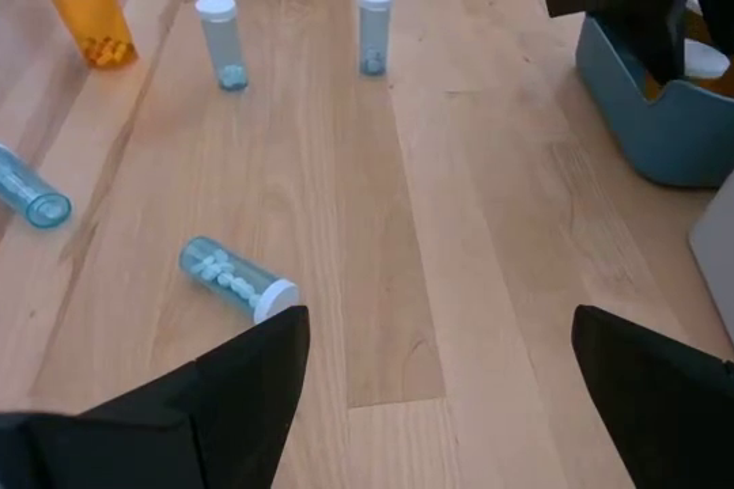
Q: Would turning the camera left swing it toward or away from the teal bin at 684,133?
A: Away from.
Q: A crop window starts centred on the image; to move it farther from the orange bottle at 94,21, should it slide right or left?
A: Right.
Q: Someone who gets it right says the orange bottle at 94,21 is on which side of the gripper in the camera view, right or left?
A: Left.
